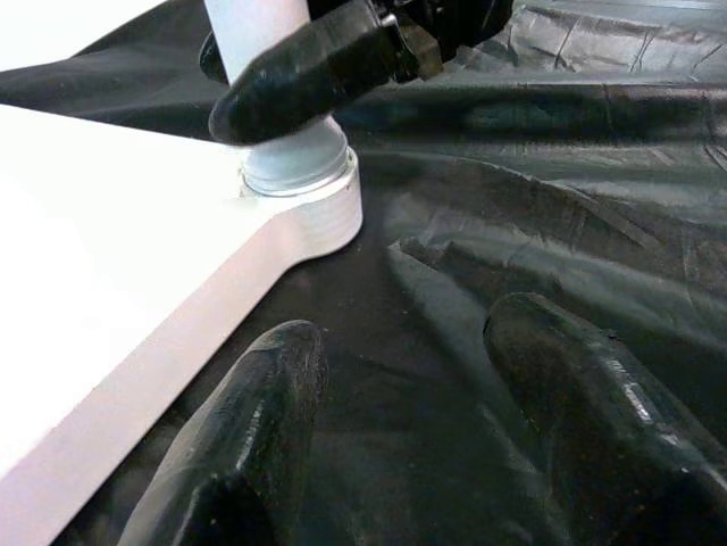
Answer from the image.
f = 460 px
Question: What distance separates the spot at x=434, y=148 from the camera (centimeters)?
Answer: 27.9 centimeters

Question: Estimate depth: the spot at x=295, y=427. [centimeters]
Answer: 7.4 centimeters

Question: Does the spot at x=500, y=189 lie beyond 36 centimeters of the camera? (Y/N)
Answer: N

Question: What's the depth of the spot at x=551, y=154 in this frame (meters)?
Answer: 0.258 meters

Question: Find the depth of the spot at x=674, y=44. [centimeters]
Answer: 34.4 centimeters

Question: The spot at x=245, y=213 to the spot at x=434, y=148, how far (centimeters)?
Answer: 13.7 centimeters

